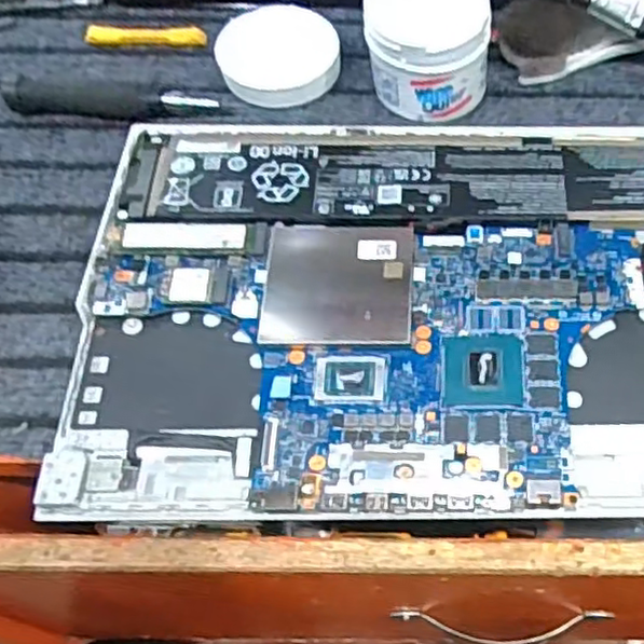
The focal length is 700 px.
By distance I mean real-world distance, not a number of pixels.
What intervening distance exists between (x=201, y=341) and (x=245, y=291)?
36 millimetres

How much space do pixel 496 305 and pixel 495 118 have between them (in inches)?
6.47

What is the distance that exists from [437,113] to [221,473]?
10.73 inches

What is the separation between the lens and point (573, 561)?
1.011 feet

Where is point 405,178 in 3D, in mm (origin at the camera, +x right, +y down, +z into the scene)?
(52, -81, 432)

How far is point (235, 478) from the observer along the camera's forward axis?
0.350 metres

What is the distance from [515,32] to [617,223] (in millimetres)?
166

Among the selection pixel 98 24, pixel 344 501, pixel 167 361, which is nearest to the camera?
pixel 344 501

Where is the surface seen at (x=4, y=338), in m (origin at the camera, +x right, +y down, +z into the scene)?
(-0.168, 0.015, 0.440)

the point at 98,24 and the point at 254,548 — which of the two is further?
the point at 98,24

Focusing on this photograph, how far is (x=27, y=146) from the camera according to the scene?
529 mm

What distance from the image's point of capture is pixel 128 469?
36.5 cm

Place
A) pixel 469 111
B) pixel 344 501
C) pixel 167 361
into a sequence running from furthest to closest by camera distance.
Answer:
pixel 469 111 > pixel 167 361 > pixel 344 501

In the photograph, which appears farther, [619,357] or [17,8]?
[17,8]

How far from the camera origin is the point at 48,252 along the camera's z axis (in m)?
0.473

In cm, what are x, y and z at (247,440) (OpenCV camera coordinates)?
(-3.5, 6.1, 36.1)

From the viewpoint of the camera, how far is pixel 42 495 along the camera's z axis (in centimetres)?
35.8

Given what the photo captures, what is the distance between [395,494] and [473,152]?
222mm

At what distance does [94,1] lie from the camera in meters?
0.600

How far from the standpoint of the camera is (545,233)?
15.68 inches

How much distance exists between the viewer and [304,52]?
52.2 cm

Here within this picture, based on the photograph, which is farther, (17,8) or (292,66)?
(17,8)

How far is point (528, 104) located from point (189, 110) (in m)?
0.220
